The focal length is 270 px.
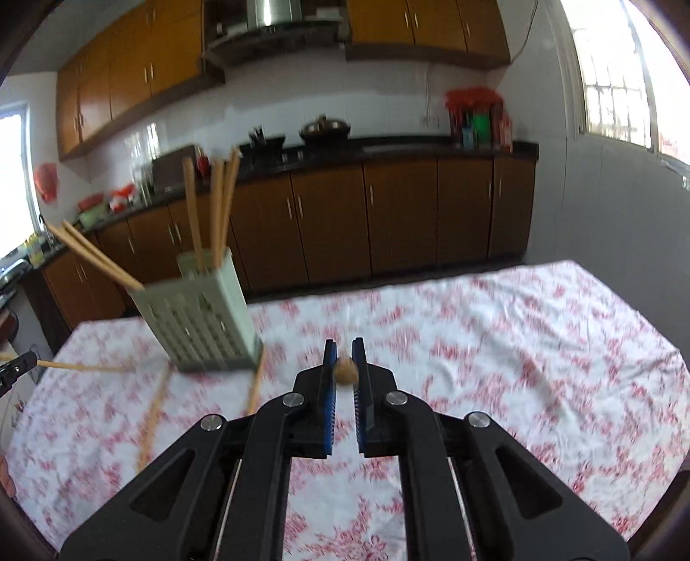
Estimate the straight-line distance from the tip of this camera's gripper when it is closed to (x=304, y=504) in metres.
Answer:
0.158

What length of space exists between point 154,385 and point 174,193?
1419mm

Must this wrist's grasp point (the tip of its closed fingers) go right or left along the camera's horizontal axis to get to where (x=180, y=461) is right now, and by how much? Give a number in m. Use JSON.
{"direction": "left", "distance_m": 0.044}

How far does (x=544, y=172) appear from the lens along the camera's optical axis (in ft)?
3.920

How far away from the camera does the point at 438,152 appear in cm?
123.0

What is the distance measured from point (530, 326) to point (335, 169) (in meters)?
1.164

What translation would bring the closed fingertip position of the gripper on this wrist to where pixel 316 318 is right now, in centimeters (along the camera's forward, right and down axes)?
(25.8, -4.2, 1.9)

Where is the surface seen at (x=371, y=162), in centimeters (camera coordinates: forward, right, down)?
(124.3, 13.6, -59.1)

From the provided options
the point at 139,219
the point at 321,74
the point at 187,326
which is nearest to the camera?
the point at 187,326

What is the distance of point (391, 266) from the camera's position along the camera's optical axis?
1555mm

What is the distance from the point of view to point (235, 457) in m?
0.060

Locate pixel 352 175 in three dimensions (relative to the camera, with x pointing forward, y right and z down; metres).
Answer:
(1.269, 0.039, -0.524)

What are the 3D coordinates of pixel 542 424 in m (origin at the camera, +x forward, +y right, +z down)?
(0.182, 0.199, 0.145)

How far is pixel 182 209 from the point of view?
1247 millimetres

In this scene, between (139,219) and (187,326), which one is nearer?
(187,326)

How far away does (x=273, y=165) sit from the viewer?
1275 millimetres

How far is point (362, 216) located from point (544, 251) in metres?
1.205

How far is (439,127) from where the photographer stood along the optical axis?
162.9cm

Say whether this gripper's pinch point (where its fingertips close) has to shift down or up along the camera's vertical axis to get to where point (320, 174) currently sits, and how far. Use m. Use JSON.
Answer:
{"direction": "up", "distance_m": 0.561}

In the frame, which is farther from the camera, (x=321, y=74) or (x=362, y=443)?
(x=321, y=74)

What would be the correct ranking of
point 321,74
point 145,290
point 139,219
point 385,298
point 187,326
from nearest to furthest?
1. point 145,290
2. point 187,326
3. point 385,298
4. point 139,219
5. point 321,74

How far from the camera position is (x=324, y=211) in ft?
4.441

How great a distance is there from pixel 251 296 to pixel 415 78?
1.881 m

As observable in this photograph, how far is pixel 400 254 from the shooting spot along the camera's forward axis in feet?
4.981

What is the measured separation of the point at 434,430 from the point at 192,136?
2.142 m

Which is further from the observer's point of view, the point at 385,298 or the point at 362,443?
the point at 385,298

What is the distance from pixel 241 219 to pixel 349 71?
1.243 meters
